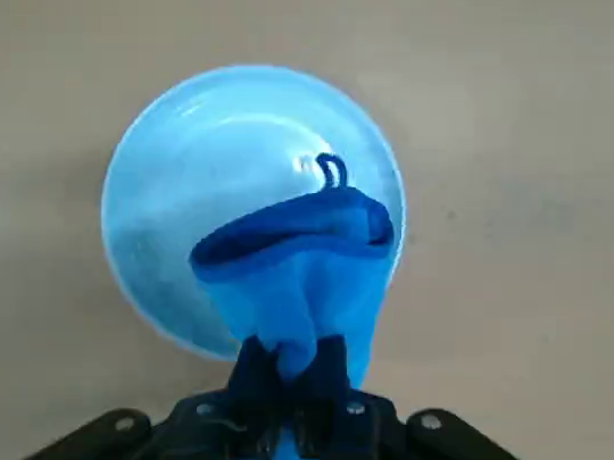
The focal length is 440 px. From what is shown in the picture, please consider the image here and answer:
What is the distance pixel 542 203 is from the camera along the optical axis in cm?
32.8

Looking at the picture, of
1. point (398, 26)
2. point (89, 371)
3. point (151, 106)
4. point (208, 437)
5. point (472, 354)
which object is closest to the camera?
point (208, 437)

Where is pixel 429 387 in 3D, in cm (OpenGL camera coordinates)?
(9.8, -12.6, -34.9)

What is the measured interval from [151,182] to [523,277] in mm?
285

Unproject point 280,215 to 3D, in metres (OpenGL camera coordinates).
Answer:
(-0.009, 0.005, -0.150)

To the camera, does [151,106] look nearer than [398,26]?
Yes

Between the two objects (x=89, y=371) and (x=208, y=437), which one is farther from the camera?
(x=89, y=371)

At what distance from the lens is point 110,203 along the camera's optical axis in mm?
281

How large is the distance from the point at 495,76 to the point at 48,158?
1.030 ft

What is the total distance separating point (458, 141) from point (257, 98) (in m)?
0.147

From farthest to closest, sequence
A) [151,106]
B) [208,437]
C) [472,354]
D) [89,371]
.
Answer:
[472,354], [89,371], [151,106], [208,437]

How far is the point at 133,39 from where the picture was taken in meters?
0.286

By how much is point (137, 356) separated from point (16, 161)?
0.156 metres

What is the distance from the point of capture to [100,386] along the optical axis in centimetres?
32.7

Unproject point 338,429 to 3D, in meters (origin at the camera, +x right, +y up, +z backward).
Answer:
(0.007, -0.041, -0.091)

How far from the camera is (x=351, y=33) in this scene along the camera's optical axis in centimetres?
29.6

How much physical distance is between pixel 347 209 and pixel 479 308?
237 mm

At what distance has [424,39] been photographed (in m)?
0.300

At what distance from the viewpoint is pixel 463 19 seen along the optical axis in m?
0.299

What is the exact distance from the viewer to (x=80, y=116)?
29.3cm

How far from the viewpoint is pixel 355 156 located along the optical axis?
0.979 ft

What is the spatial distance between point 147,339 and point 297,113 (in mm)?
194

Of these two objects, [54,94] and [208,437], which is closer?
[208,437]
